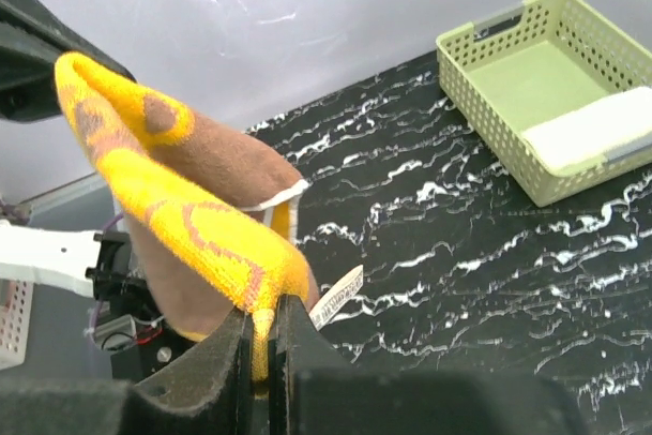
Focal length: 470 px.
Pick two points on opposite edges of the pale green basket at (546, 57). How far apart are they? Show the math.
Physical size: about 22.6 cm
Edge pixels: (490, 147), (628, 36)
Size in pixels = sqrt((628 - 490)^2 + (147 - 36)^2) = 177 px
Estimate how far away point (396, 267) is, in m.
0.60
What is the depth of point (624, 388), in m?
0.48
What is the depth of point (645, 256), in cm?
54.0
